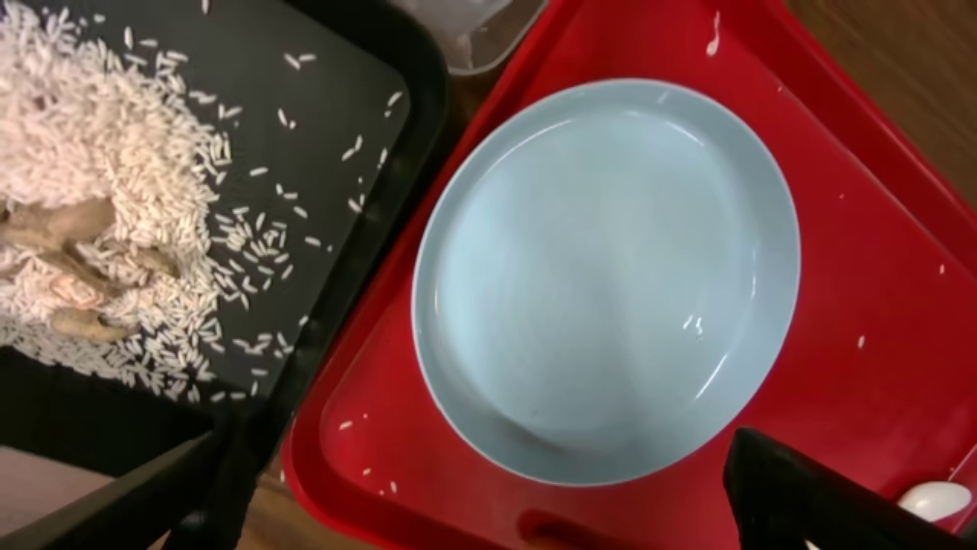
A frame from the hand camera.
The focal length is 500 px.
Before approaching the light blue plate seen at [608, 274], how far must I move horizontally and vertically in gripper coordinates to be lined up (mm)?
57 mm to the right, then 31 mm down

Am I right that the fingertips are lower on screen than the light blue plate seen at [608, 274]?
yes

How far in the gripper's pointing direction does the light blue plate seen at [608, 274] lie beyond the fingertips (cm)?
14.2 cm

